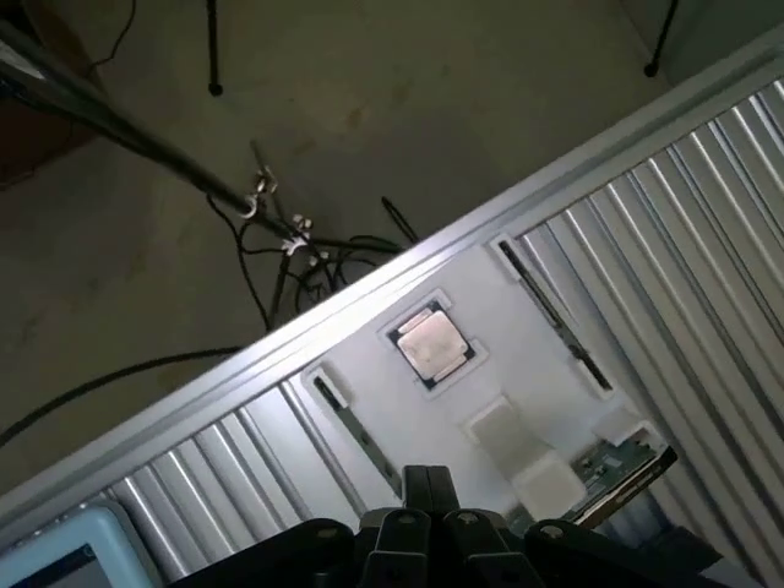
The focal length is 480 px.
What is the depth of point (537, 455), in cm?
23.7
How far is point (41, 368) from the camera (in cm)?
121.3
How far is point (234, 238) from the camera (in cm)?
123.3
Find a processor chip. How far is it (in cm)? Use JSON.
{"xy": [429, 339], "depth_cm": 35.8}
